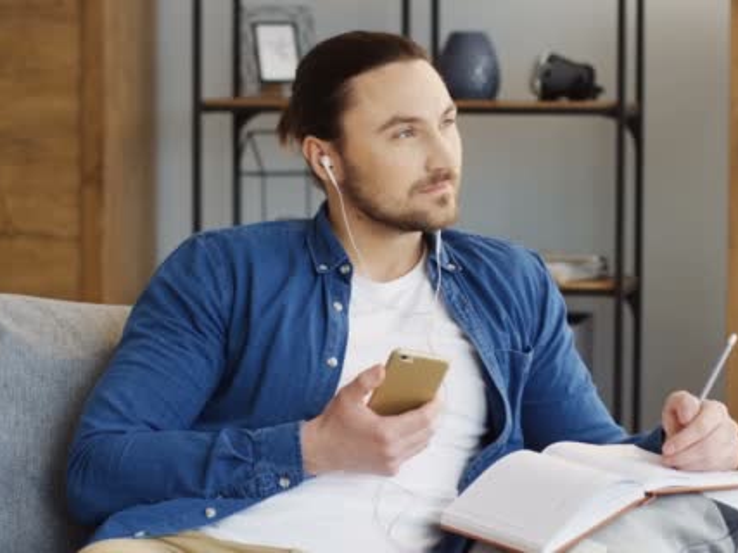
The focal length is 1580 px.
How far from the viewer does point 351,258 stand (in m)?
1.93

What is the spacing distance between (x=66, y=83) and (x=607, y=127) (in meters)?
1.46

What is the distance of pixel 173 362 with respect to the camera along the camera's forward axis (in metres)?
1.73

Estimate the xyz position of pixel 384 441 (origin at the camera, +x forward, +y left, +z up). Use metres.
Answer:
(1.58, -0.02, -0.17)

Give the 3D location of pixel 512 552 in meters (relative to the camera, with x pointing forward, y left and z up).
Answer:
(1.57, -0.14, -0.27)

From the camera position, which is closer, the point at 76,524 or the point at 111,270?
the point at 76,524

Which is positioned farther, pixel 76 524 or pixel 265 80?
pixel 265 80

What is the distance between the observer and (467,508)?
1.64 meters

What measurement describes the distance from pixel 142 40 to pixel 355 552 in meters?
2.82

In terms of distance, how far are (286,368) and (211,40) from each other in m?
2.79

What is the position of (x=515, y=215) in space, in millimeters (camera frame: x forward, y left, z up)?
(4394, -408, 171)

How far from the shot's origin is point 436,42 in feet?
13.5

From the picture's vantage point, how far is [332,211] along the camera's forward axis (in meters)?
1.99

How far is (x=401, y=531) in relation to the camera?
1.73 m

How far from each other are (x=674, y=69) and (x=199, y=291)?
274cm

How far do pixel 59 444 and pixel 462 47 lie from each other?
243 cm

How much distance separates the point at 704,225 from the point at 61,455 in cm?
286

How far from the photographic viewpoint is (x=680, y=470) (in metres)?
1.70

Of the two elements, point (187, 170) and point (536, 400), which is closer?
point (536, 400)

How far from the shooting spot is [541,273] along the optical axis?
200 centimetres

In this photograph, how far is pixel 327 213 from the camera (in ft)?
6.54
